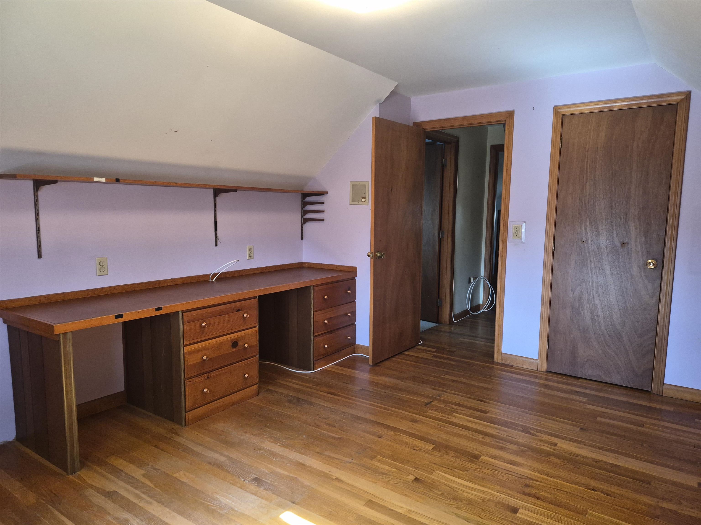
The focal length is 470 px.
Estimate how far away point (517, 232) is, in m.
3.85
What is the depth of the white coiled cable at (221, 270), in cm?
355.0
